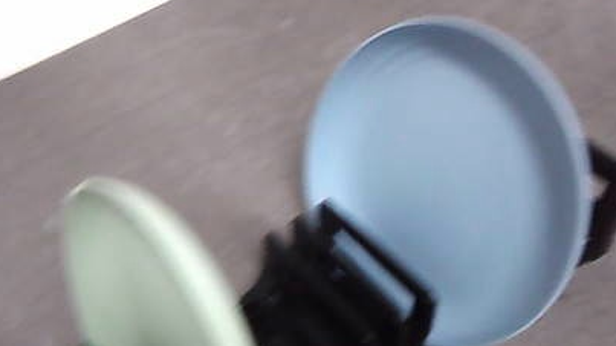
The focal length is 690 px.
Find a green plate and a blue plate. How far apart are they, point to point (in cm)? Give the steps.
Green plate: at (161, 322), depth ≈ 40.9 cm
Blue plate: at (447, 143), depth ≈ 44.3 cm
Difference in the image plane ≈ 21.1 cm
Depth difference = 44.3 − 40.9 = 3.4 cm
Straight-line distance = √(difference in the image plane² + depth difference²) = √(21.1² + 3.4²) = 21.4 cm
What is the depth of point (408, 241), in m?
0.469
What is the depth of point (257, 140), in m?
0.615
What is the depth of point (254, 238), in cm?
55.1
